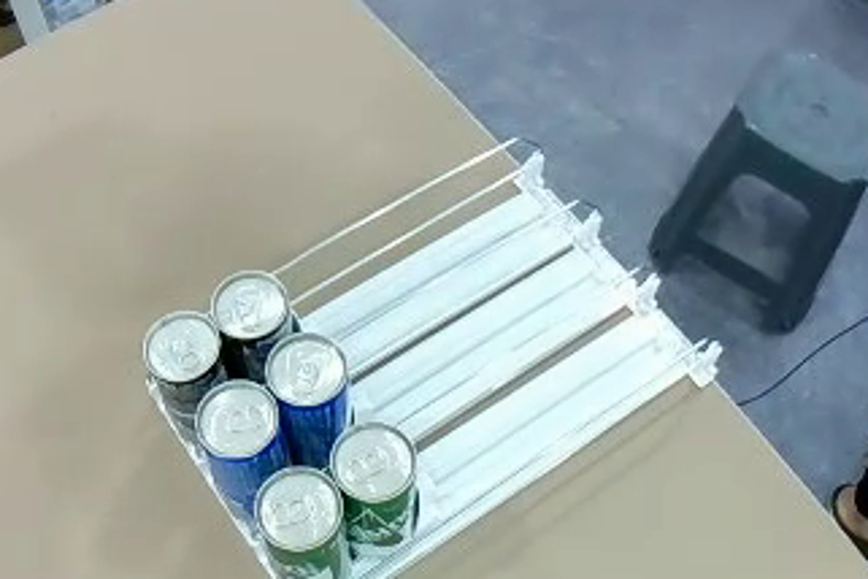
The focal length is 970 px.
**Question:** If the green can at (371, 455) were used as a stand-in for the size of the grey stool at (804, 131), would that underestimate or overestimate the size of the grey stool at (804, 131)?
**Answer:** underestimate

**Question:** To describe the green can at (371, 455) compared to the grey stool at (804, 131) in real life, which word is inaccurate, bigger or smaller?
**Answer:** bigger

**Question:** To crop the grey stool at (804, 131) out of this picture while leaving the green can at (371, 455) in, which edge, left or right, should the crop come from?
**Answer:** right

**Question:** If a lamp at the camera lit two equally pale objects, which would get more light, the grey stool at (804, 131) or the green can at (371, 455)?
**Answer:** the green can

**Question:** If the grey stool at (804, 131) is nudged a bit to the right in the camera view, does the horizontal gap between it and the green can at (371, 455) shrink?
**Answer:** no

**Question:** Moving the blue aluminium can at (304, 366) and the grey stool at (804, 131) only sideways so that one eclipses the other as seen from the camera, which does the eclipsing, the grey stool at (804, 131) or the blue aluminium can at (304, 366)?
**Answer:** the blue aluminium can

